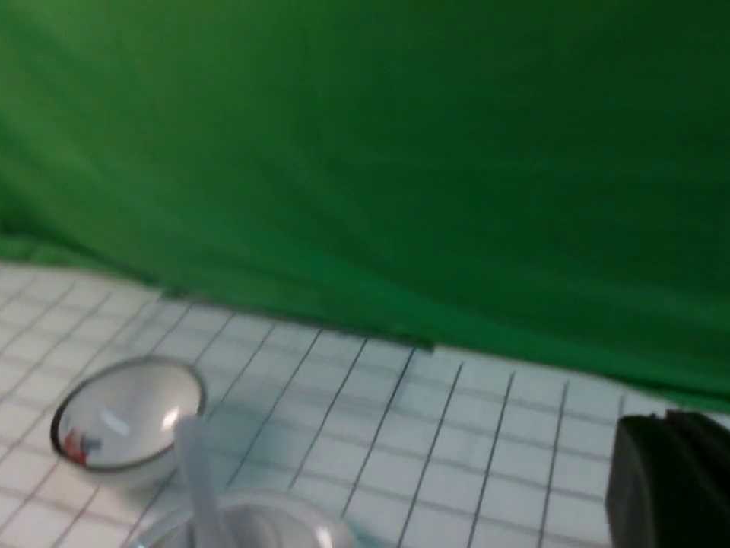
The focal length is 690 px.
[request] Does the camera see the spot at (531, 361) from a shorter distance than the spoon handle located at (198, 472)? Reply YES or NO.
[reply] NO.
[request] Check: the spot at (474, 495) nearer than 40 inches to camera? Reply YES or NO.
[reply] YES.
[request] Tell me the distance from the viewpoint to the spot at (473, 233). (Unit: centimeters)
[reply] 59.1 centimeters.
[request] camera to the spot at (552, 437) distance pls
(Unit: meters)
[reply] 0.563 meters.
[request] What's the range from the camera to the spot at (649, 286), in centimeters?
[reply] 55.8 centimeters.
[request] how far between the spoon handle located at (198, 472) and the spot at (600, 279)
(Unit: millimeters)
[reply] 355 millimeters.
